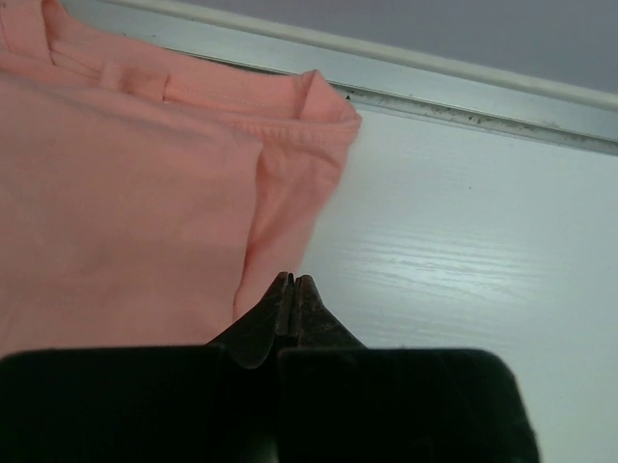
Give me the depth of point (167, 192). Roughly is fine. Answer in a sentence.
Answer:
It's roughly 203 mm from the lens.
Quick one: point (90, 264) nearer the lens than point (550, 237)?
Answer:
yes
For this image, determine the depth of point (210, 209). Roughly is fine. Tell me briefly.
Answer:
About 205 mm from the camera.
